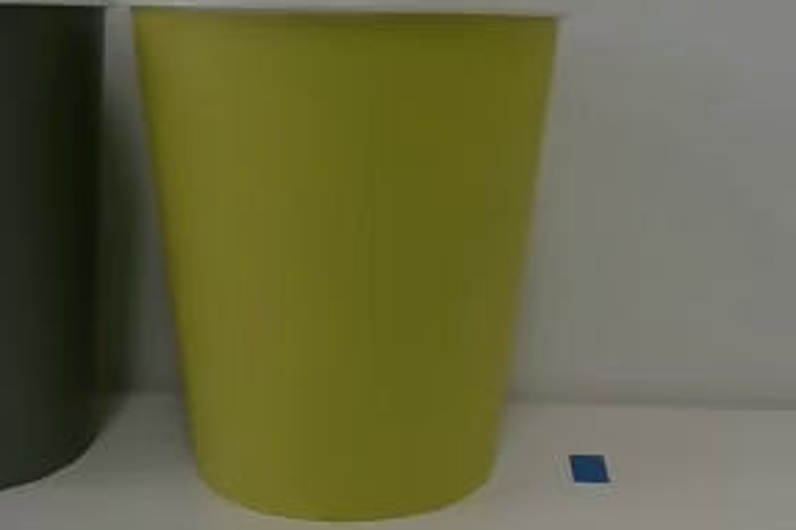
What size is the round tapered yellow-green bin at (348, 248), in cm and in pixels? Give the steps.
Physical size ≈ 22.6 cm
Edges: (336, 518), (345, 7)
Apparent size = √((345 - 336)² + (518 - 7)²) = 511 px
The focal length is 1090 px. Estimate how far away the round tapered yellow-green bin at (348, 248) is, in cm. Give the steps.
Depth = focal length × physical size / apparent size = 1090 × 22.6 / 511 = 48.2 cm
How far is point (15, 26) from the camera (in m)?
0.453
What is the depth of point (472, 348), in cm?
50.4
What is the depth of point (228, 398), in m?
0.505
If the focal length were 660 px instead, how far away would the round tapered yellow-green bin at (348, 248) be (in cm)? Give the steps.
Depth = focal length × physical size / apparent size = 660 × 22.6 / 511 = 29.2 cm
